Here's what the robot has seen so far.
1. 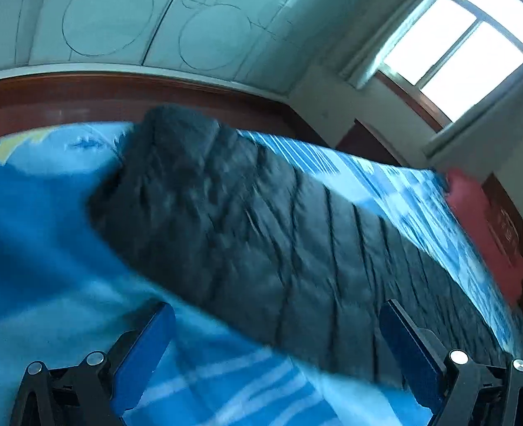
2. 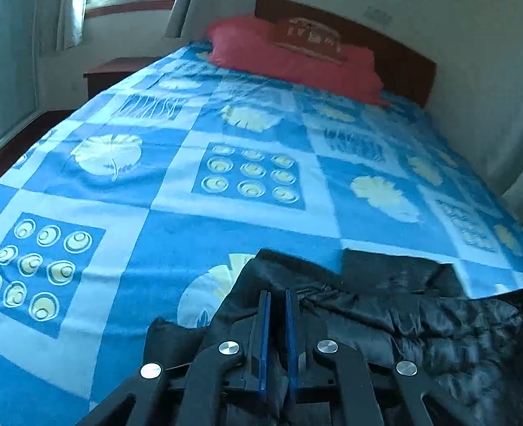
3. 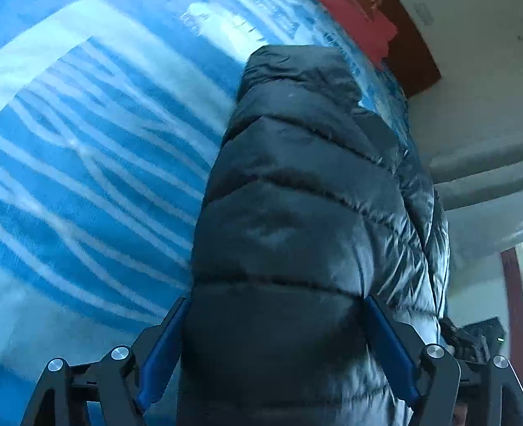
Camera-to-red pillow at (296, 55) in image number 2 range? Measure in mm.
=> 924mm.
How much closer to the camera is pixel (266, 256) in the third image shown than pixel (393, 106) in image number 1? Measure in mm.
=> 1513mm.
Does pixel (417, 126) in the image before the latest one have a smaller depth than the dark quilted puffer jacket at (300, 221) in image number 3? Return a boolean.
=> False
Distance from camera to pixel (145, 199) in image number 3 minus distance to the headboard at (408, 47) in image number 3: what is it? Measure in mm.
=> -1028mm.
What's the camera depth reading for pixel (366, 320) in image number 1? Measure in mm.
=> 170mm.
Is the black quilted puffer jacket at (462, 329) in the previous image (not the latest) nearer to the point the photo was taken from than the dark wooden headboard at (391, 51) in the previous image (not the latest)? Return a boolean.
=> True
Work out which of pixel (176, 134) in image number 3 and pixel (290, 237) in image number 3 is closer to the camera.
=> Pixel (290, 237) in image number 3.
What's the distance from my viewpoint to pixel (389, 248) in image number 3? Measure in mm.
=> 119mm.
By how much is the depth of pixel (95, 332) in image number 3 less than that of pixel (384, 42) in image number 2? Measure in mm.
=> 1041mm.
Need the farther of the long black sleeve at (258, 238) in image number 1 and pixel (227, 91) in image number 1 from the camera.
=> Pixel (227, 91) in image number 1.
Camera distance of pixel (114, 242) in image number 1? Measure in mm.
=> 118mm.
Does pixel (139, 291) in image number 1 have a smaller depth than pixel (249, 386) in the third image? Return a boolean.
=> False
